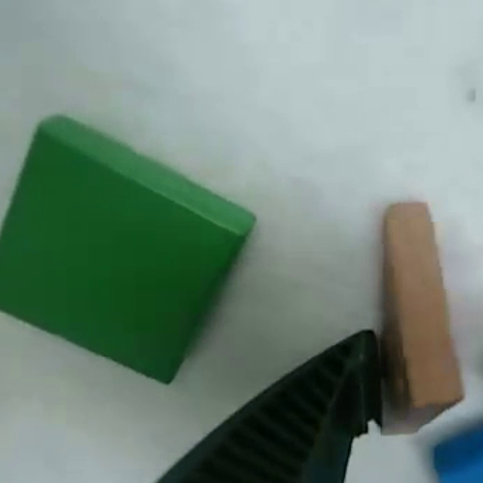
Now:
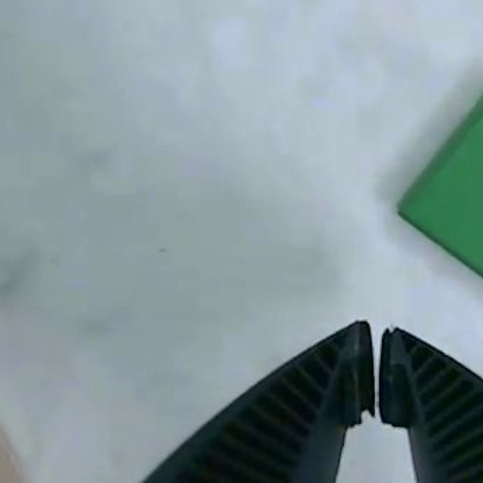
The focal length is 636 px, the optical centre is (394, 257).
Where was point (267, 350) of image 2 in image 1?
out of view
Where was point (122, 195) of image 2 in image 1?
out of view
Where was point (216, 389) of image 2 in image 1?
out of view
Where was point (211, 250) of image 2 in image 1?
out of view
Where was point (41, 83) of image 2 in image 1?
out of view
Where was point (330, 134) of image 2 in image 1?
out of view
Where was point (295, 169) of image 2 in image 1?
out of view
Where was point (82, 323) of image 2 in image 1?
out of view
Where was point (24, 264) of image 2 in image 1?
out of view
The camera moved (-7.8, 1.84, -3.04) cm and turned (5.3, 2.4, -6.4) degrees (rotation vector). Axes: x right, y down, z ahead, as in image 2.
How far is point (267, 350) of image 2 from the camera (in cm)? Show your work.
In image 1: out of view, so can't triangulate
Depth by eye: about 15.7 cm
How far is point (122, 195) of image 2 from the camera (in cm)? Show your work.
In image 1: out of view, so can't triangulate
Depth by eye: about 14.6 cm
